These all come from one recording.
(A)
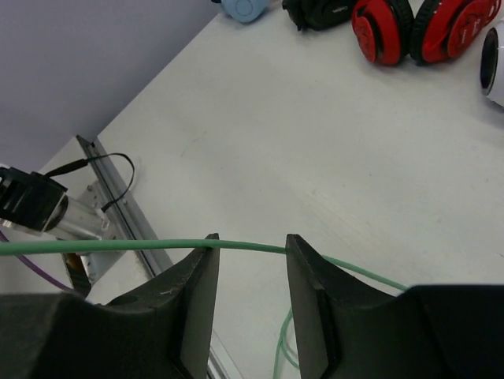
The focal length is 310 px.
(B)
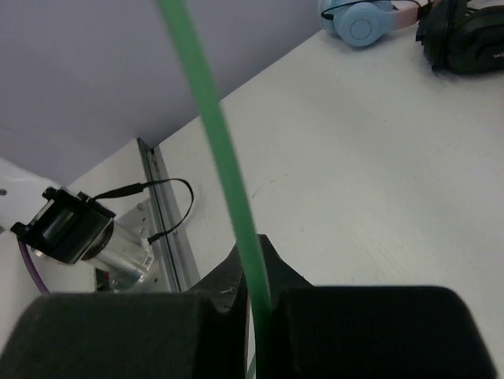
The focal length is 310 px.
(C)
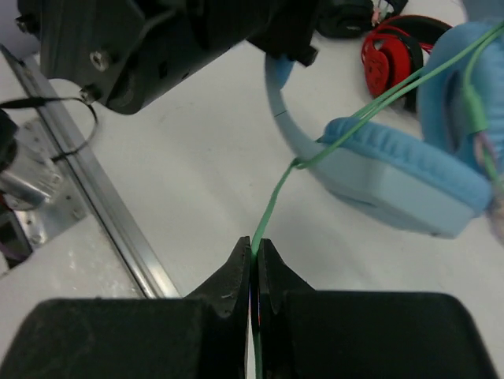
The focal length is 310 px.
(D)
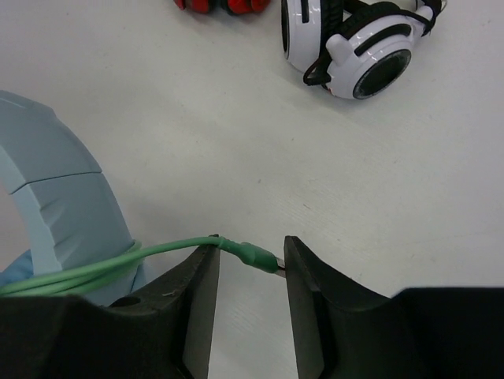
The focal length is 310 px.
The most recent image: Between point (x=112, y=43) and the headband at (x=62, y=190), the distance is 14.4 inches.
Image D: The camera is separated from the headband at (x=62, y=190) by 4.7 inches.
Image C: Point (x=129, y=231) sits 16.7 inches from the camera.
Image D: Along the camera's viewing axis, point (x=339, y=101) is 14.5 inches out.
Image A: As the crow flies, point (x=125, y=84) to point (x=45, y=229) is 15.3 inches.
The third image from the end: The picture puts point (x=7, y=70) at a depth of 19.2 inches.
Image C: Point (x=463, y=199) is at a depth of 7.4 inches.
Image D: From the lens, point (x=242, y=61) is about 15.2 inches away.
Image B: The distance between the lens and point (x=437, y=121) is 15.0 inches.
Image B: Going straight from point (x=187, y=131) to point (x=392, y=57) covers 14.9 inches.
